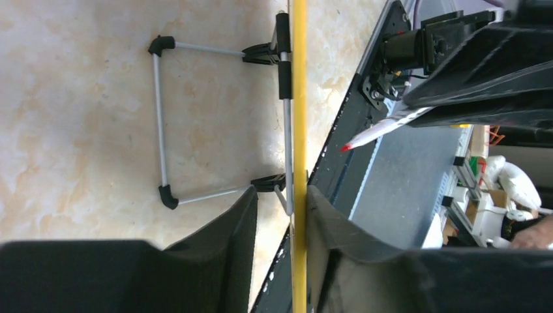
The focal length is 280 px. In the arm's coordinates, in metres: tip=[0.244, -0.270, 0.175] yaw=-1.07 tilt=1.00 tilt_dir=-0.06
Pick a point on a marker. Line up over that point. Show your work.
Marker: at (388, 124)
Where the gripper would land: (173, 166)
Error right in the image: about 0.090 m
Error up in the image: about 0.039 m
Image right, in the arm's axes = (cos(yaw), sin(yaw)) = (cos(-1.07), sin(-1.07)) = (0.480, -0.877)
Image up, in the arm's axes = (-sin(yaw), cos(yaw)) = (0.877, 0.480)
Move = error right * image right + error up * image up = 0.090 * (0.480, -0.877) + 0.039 * (0.877, 0.480) = (0.077, -0.060) m
New position = tip + move = (0.244, -0.270) + (0.077, -0.060) = (0.321, -0.330) m
Distance to move = sqrt(0.077^2 + (-0.060)^2) = 0.098 m
Already lined up (within 0.02 m)? 0.098 >= 0.02, so no
